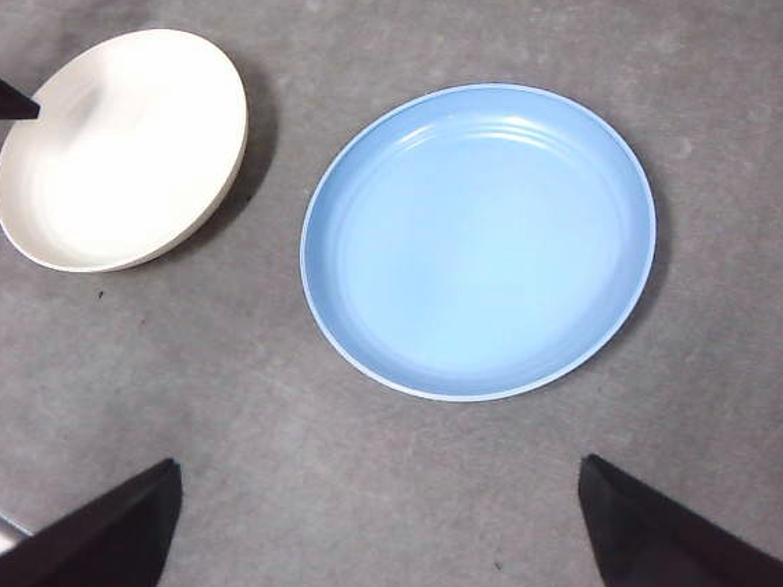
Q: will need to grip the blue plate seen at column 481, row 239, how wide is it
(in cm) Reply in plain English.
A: The true width of the blue plate seen at column 481, row 239 is 19.9 cm.
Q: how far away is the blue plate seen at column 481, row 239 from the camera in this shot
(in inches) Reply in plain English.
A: The depth of the blue plate seen at column 481, row 239 is 14.8 in.
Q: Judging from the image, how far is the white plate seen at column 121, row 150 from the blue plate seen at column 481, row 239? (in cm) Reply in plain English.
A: The vector from the white plate seen at column 121, row 150 to the blue plate seen at column 481, row 239 has a length of 28.4 cm.
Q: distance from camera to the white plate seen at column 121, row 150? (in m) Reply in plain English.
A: In camera coordinates, the white plate seen at column 121, row 150 has a depth of 0.472 m.
